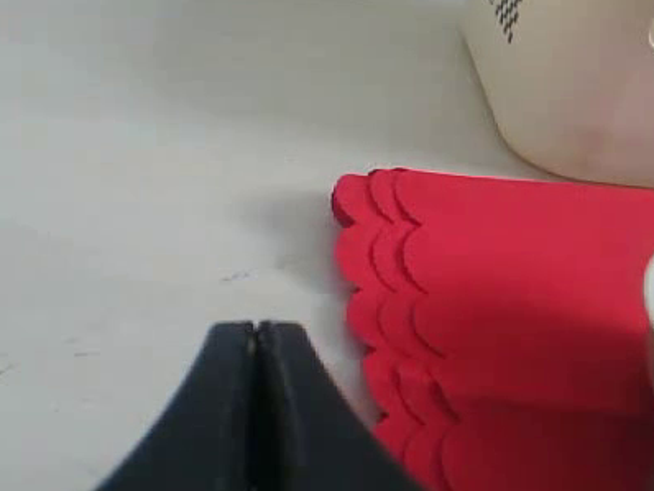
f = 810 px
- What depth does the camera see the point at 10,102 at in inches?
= 18.3
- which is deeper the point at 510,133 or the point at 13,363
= point at 510,133
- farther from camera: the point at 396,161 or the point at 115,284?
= point at 396,161
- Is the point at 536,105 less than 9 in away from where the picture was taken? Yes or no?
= No.
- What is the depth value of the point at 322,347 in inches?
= 14.1
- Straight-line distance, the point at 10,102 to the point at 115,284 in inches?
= 6.7
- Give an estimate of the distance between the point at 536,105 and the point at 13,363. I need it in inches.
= 12.2
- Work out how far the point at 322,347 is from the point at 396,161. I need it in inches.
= 6.1
